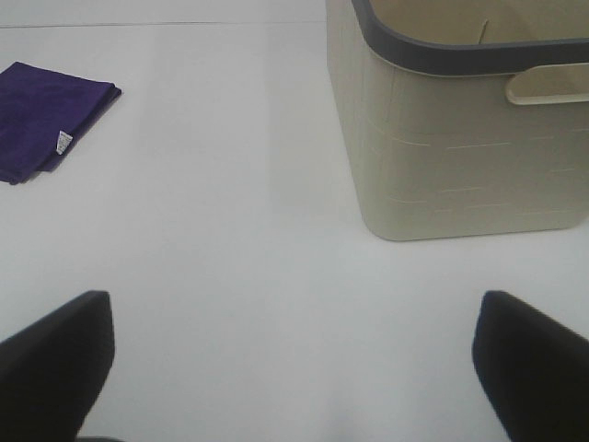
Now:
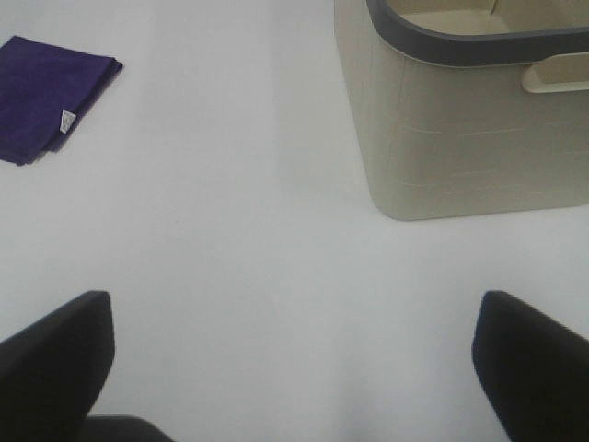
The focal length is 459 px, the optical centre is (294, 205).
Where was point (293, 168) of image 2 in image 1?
[285, 189]
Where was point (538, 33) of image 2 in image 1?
[520, 44]
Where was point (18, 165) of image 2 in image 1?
[11, 184]
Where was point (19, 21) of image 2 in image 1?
[22, 50]
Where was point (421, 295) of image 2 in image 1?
[413, 313]
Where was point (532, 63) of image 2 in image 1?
[515, 73]
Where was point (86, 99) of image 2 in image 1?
[83, 122]
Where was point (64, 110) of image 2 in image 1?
[61, 132]
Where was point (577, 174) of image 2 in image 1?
[564, 193]
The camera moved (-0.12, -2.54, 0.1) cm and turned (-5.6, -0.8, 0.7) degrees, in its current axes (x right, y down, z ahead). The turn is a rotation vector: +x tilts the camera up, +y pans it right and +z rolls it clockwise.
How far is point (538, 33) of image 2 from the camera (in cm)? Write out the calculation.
In image 1: (520, 44)
Lens distortion: small
With the camera's turn undone = (520, 44) rotated by (5.6, 0.8, -0.7) degrees = (535, -13)
Disparity in y = -13 − 33 = -46 px
Pixels from centre = -13 − 205 = -218 px
Depth = (focal length × move down − pixels from centre × move ahead) / disparity = (459 × (-2.54) − (-218) × 0.1) / (-46) = (-1165.86 − (-21.8)) / (-46) = -1144.06 / (-46) = 24.9 cm
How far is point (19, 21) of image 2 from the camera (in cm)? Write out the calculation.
In image 1: (22, 50)
Lens distortion: small
With the camera's turn undone = (22, 50) rotated by (5.6, 0.8, -0.7) degrees = (18, 3)
Disparity in y = 3 − 21 = -18 px
Pixels from centre = 3 − 205 = -202 px
Depth = (focal length × move down − pixels from centre × move ahead) / disparity = (459 × (-2.54) − (-202) × 0.1) / (-18) = (-1165.86 − (-20.2)) / (-18) = -1145.66 / (-18) = 63.6 cm
